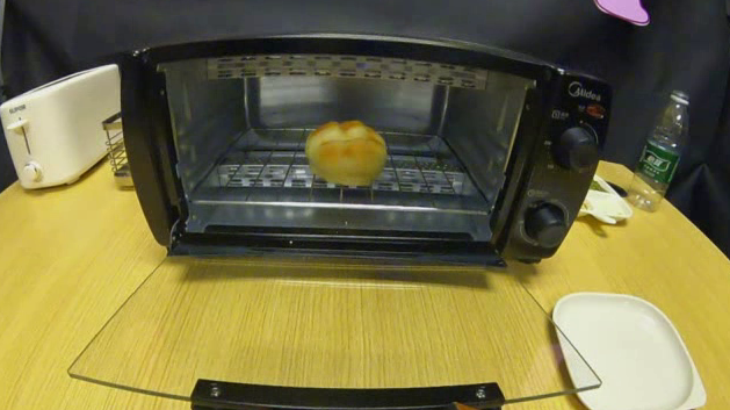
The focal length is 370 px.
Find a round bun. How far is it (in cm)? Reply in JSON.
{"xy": [346, 144], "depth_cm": 27.0}
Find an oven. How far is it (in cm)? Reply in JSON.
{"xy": [485, 121], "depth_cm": 27.5}
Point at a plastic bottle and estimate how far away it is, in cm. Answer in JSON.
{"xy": [671, 129], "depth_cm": 34.1}
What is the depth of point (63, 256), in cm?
26.7
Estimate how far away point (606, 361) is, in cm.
22.0
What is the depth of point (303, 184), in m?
0.30
